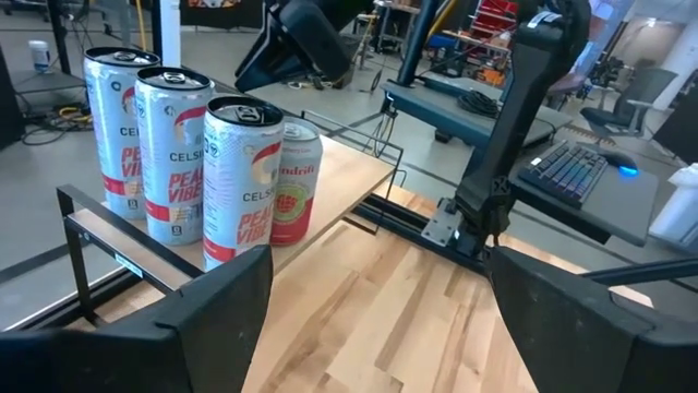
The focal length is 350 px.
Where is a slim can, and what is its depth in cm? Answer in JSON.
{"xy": [243, 132], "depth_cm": 23.7}
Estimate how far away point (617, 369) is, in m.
0.062
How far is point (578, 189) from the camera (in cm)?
83.7
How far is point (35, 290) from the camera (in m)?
1.335
